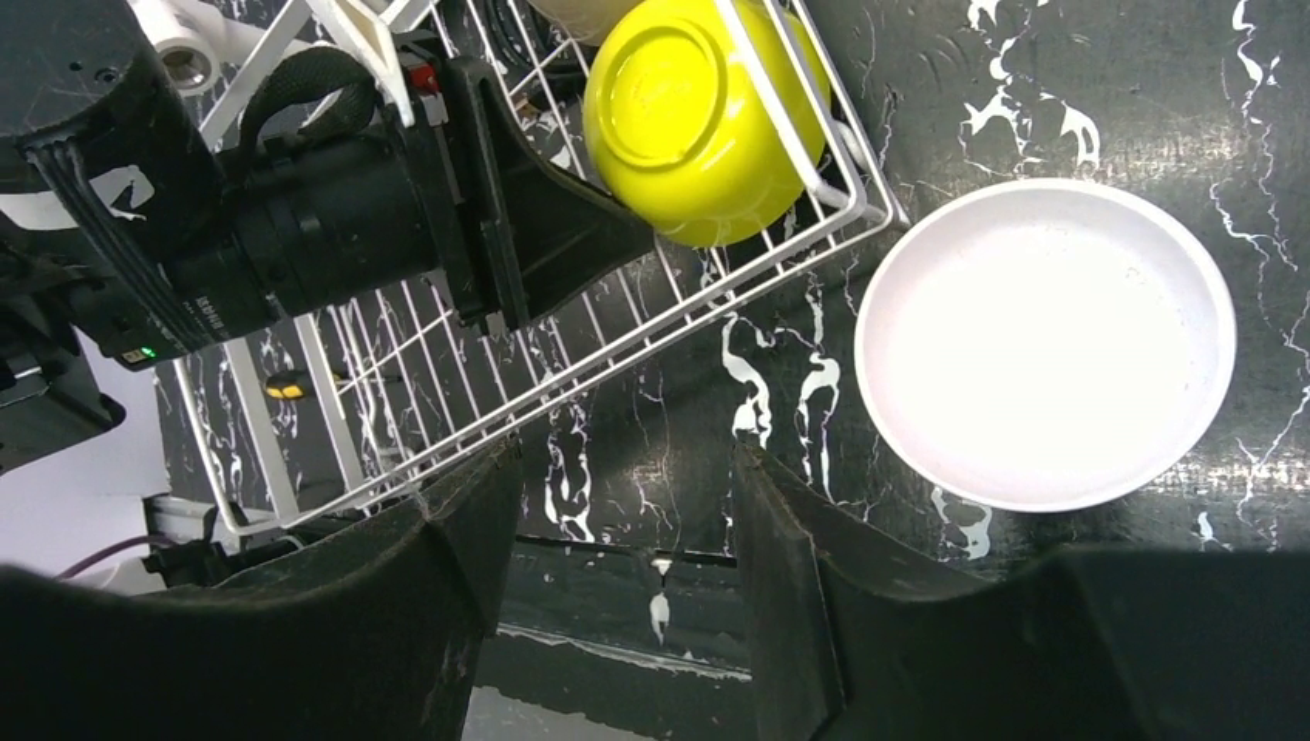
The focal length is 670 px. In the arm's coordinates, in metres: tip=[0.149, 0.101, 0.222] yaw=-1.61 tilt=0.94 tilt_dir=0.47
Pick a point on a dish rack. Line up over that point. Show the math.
Dish rack: pixel (407, 355)
Going straight down, the gripper lands at: (878, 378)
Error right in the picture: about -0.350 m
Error up in the picture: about 0.003 m
Picture right, in the arm's axes = (cos(yaw), sin(yaw)) = (cos(-1.61), sin(-1.61)) = (-0.039, -0.999)
Picture up, in the arm's axes = (-sin(yaw), cos(yaw)) = (0.999, -0.039)
Move = error right * picture right + error up * picture up = -0.350 * (-0.039, -0.999) + 0.003 * (0.999, -0.039) = (0.017, 0.350) m
Target = tip + move = (0.149, 0.101) + (0.017, 0.350) = (0.166, 0.451) m
Distance to move = sqrt(0.017^2 + 0.350^2) = 0.350 m
Lined up before the move (within 0.02 m)? 0.350 >= 0.02, so no
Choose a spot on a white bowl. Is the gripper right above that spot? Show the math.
White bowl: pixel (1048, 328)
Going straight down, the gripper lands at: (878, 378)
Error right in the picture: about 0.073 m
Error up in the picture: about 0.026 m
Picture right, in the arm's axes = (cos(yaw), sin(yaw)) = (cos(-1.61), sin(-1.61)) = (-0.039, -0.999)
Picture up, in the arm's axes = (-sin(yaw), cos(yaw)) = (0.999, -0.039)
Move = error right * picture right + error up * picture up = 0.073 * (-0.039, -0.999) + 0.026 * (0.999, -0.039) = (0.023, -0.074) m
Target = tip + move = (0.149, 0.101) + (0.023, -0.074) = (0.172, 0.027) m
Distance to move = sqrt(0.023^2 + (-0.074)^2) = 0.077 m
Lined up (within 0.02 m)? 0.077 >= 0.02, so no
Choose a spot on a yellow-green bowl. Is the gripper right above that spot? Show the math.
Yellow-green bowl: pixel (680, 135)
Going straight down, the gripper lands at: (878, 378)
Error right in the picture: about -0.053 m
Error up in the picture: about 0.103 m
Picture right, in the arm's axes = (cos(yaw), sin(yaw)) = (cos(-1.61), sin(-1.61)) = (-0.039, -0.999)
Picture up, in the arm's axes = (-sin(yaw), cos(yaw)) = (0.999, -0.039)
Move = error right * picture right + error up * picture up = -0.053 * (-0.039, -0.999) + 0.103 * (0.999, -0.039) = (0.105, 0.049) m
Target = tip + move = (0.149, 0.101) + (0.105, 0.049) = (0.254, 0.150) m
Distance to move = sqrt(0.105^2 + 0.049^2) = 0.116 m
Lined up (within 0.02 m)? 0.116 >= 0.02, so no
